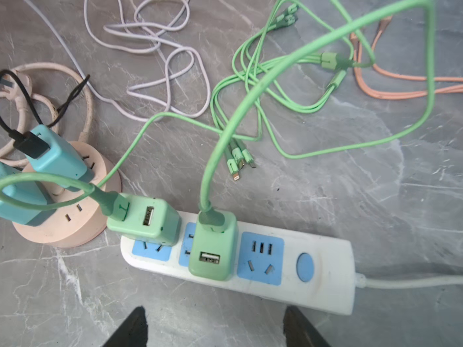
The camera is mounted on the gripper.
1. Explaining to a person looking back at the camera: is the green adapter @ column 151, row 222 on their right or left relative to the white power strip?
Right
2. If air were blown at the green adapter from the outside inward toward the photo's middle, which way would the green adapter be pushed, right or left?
Right
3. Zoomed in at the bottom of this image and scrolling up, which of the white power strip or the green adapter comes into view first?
The white power strip
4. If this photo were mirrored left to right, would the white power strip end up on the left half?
Yes
